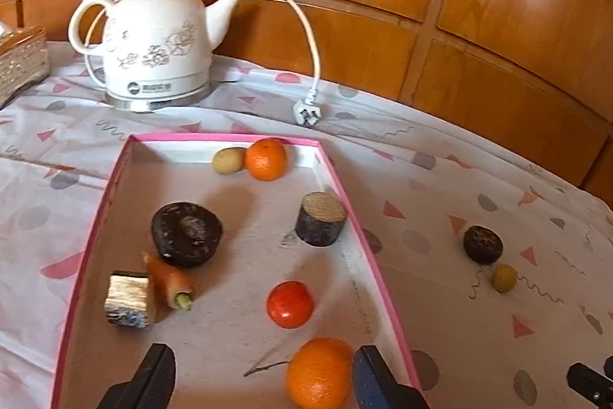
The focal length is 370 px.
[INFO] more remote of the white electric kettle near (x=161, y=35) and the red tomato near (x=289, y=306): white electric kettle
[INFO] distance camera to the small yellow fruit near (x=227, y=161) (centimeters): 32
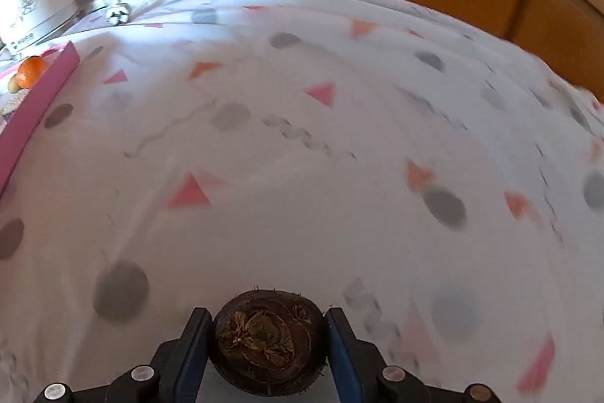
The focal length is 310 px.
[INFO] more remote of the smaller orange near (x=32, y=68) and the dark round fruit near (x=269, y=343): smaller orange
